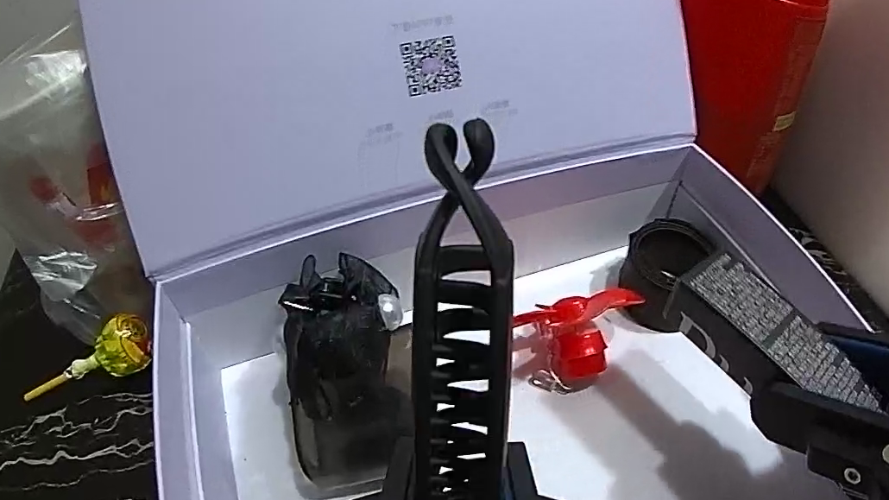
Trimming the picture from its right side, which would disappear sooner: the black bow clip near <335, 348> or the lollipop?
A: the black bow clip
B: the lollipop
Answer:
A
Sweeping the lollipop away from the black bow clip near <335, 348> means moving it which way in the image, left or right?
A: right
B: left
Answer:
B
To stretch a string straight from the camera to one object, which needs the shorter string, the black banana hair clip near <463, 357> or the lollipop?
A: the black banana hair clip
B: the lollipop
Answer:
A
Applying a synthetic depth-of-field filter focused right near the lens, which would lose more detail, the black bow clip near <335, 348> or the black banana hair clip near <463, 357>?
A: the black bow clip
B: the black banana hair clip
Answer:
A
